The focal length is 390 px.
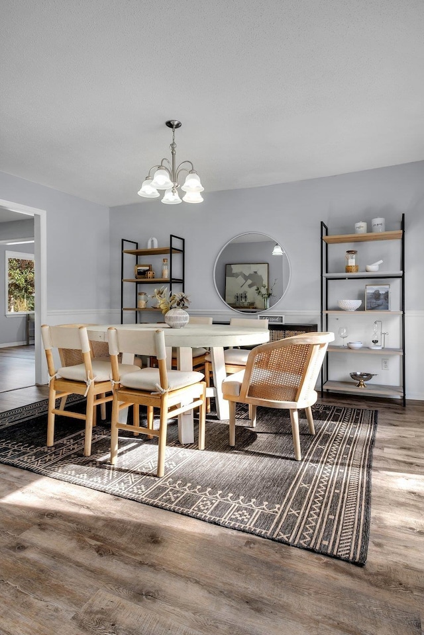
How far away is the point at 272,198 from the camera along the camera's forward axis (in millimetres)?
4719

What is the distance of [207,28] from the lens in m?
2.04

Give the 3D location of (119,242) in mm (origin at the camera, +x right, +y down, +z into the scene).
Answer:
(-1369, -1114, 5793)

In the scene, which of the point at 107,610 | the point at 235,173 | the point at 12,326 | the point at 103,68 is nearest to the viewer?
the point at 107,610

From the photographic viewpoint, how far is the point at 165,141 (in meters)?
3.47

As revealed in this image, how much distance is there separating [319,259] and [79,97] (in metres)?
2.92

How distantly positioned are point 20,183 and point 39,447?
10.7ft

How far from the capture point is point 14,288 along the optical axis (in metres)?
8.84

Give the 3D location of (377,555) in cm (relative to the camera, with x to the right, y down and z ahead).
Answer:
(66, 95, 155)

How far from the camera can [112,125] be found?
123 inches

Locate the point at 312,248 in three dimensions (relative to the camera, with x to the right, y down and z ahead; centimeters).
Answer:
(116, -80, 452)

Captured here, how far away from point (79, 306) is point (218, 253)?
2.06 metres

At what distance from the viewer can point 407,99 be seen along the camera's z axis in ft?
9.03

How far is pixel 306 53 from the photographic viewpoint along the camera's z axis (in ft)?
7.36

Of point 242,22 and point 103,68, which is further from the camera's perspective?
point 103,68

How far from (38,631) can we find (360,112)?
346cm

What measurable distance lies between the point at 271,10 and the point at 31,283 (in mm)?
8592

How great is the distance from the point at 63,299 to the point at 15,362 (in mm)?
1992

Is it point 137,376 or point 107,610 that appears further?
point 137,376

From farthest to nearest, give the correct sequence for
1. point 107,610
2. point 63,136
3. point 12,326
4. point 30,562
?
point 12,326
point 63,136
point 30,562
point 107,610

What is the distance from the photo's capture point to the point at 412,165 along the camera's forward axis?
4027 millimetres

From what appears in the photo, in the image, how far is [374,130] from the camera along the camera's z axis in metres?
3.25

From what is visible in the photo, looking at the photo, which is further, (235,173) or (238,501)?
(235,173)
